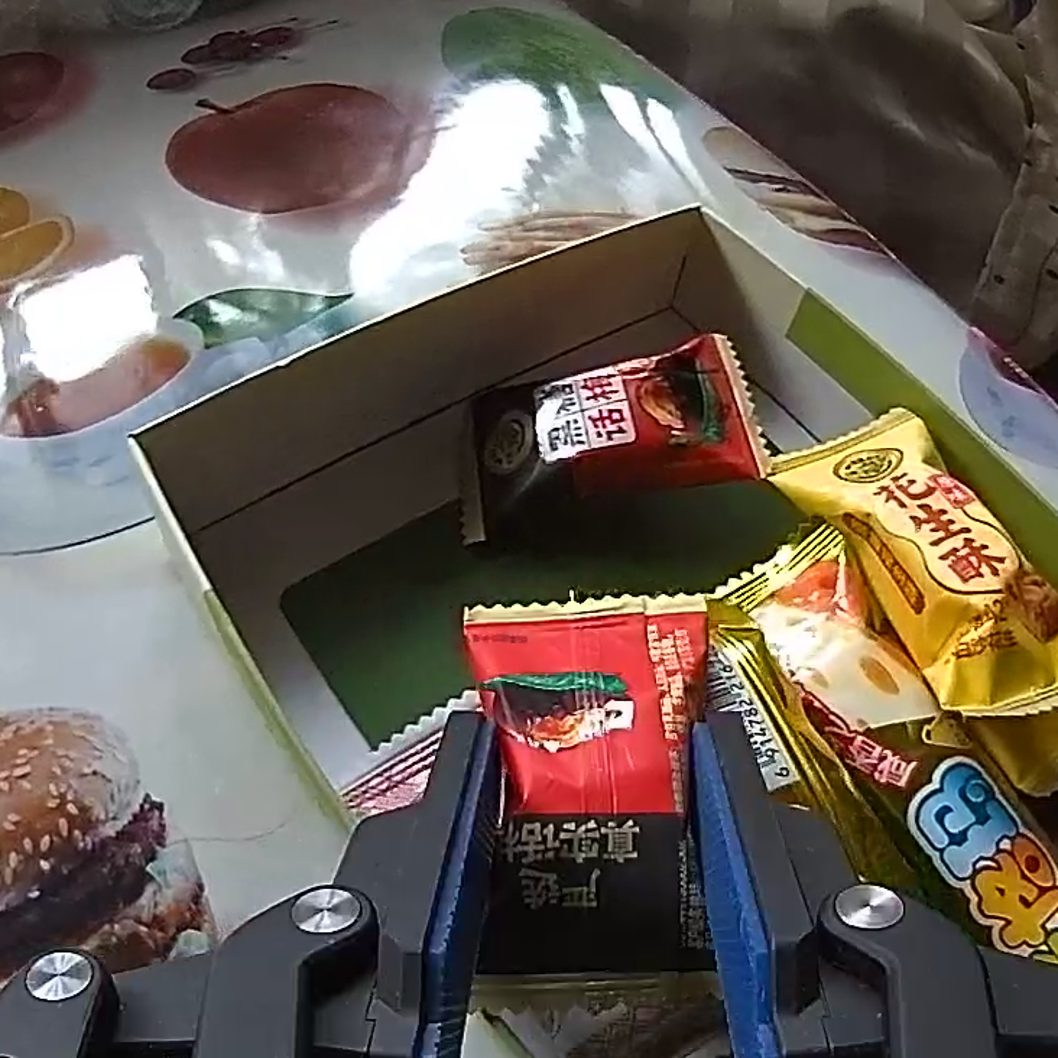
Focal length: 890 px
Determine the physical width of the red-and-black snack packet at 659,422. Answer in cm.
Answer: ~2.7 centimeters
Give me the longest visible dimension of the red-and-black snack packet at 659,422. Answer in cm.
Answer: ~6.4 centimeters
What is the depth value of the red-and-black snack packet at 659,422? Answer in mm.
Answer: ~183 millimeters
